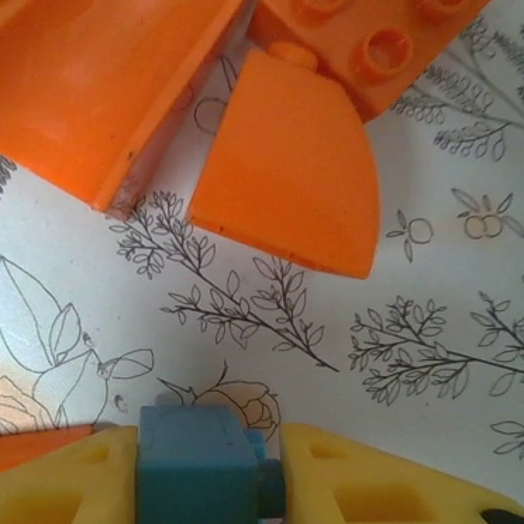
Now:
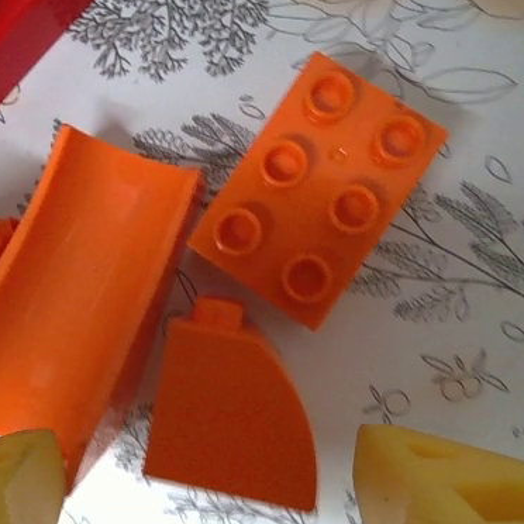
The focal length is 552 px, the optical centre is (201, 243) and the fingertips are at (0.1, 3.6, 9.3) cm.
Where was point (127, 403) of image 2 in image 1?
[141, 189]
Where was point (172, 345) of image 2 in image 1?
[245, 75]
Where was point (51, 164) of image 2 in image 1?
out of view
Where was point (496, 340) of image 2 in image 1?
out of view
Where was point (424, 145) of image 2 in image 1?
out of view
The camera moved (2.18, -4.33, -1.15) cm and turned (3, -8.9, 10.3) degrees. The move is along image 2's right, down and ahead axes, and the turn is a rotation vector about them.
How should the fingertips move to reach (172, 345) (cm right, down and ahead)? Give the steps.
Same point in image 1: (245, 75)
Lens distortion: small
With the camera's turn undone = (245, 75) rotated by (-3, 8.9, -10.3) degrees = (303, 90)
Parallax in y = 90 - 345 = -255 px
Pixels from centre = 90 - 243 = -153 px
Depth = (focal length * move down - pixels from centre * move ahead) / parallax = (552 * (-4.33) - (-153) * (-1.15)) / (-255) = (-2390.16 - 175.95) / (-255) = -2566.11 / (-255) = 10.1 cm
Right of the camera = (x - centre x) * depth / focal length = (172 - 201) * 10.1 / 552 = -0.5 cm
Down from the camera = (y - centre y) * depth / focal length = (345 - 243) * 10.1 / 552 = 1.9 cm
Offset = (right, down, depth) - fingertips = (-0.5, 1.9, 10.1) - (0.1, 3.6, 9.3) = (-0.6, -1.7, 0.8) cm
Between the fingers? maybe
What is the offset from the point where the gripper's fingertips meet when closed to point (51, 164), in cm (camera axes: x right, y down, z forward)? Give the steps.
Same point in image 1: out of view, so can't triangulate
Depth by eye ~ 11.6 cm
Right of the camera = (x - centre x) * depth / focal length = (51 - 201) * 11.6 / 552 = -3.2 cm
Down from the camera = (y - centre y) * depth / focal length = (164 - 243) * 11.6 / 552 = -1.7 cm
Offset = (right, down, depth) - fingertips = (-3.2, -1.7, 11.6) - (0.1, 3.6, 9.3) = (-3.3, -5.3, 2.3) cm
Between the fingers? no
